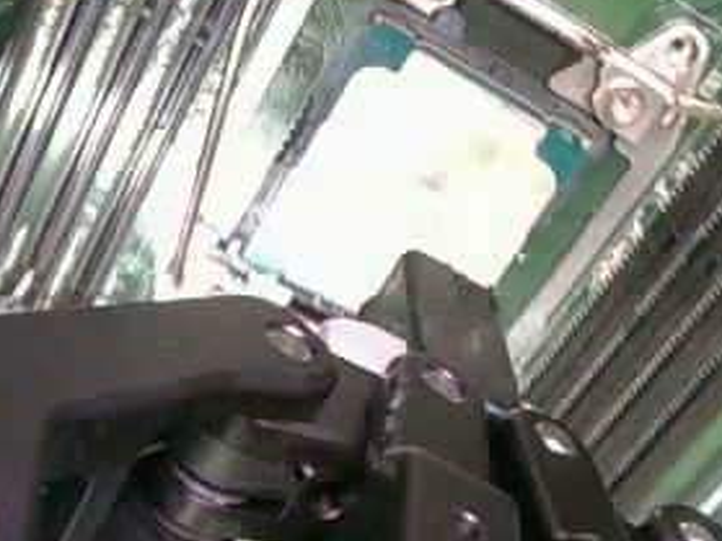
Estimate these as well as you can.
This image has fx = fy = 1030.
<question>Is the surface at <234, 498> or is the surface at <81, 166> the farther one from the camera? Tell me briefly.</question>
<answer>I think the surface at <81, 166>.</answer>
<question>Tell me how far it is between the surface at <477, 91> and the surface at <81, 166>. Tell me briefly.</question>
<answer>Roughly 3.0 in in a straight line.</answer>
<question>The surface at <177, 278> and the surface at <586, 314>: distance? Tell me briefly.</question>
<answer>About 3.3 in, straight-line.</answer>
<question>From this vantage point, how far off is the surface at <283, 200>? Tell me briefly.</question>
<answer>I'd say 7.6 in.</answer>
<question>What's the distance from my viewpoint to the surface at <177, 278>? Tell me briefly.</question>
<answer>Depth: 8.1 in.</answer>
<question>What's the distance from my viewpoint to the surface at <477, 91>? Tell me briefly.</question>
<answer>Its depth is about 7.3 in.</answer>
